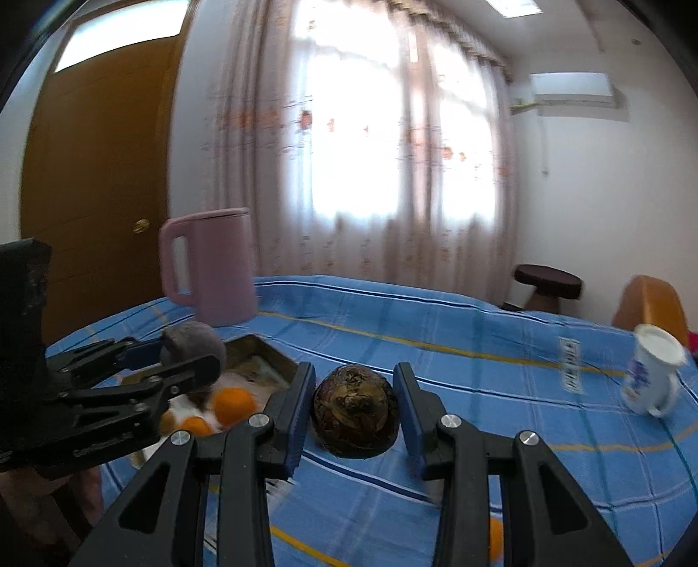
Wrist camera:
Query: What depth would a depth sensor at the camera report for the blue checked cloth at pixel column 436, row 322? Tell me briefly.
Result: Somewhere near 39.9 cm.
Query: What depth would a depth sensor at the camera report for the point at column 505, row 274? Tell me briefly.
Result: Somewhere near 214.9 cm.
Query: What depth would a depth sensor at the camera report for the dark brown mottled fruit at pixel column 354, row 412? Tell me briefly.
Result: Somewhere near 9.3 cm.
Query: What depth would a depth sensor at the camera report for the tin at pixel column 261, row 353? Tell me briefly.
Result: Somewhere near 34.1 cm.
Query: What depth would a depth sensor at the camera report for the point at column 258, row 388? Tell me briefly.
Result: Somewhere near 29.7 cm.
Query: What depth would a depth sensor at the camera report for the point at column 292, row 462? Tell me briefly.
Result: Somewhere near 6.8 cm.
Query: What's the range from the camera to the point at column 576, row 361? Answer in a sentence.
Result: The point at column 576, row 361 sits about 28.1 cm away.
